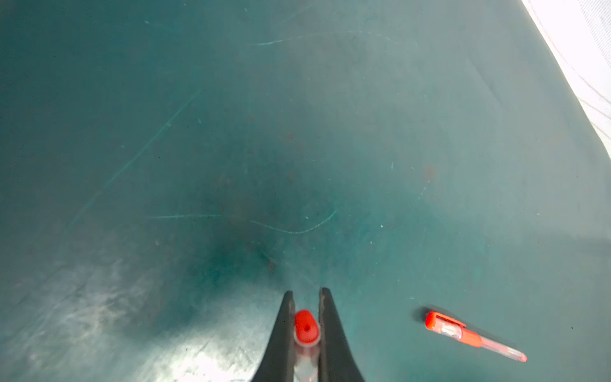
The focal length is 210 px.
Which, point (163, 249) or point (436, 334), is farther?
point (436, 334)

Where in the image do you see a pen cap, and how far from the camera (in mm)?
(471, 337), 189 mm

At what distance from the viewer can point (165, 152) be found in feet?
0.36

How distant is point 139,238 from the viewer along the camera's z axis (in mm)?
103

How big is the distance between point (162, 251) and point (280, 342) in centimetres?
7.5

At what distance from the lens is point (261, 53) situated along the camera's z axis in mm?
133

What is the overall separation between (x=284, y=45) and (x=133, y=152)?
106mm

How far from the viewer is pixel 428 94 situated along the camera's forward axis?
192 millimetres

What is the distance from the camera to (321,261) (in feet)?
0.46

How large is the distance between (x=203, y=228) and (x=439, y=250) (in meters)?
0.19

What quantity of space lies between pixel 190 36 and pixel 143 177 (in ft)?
0.25

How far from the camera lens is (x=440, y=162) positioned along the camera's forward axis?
19.2 centimetres

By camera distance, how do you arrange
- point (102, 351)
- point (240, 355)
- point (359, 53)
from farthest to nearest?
point (359, 53) > point (240, 355) > point (102, 351)

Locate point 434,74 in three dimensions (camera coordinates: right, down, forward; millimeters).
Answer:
(122, -95, 198)

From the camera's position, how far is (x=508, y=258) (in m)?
0.23

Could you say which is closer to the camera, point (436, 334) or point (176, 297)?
point (176, 297)

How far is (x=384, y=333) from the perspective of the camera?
0.16 metres

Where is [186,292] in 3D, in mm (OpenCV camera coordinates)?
(-58, 51, 108)
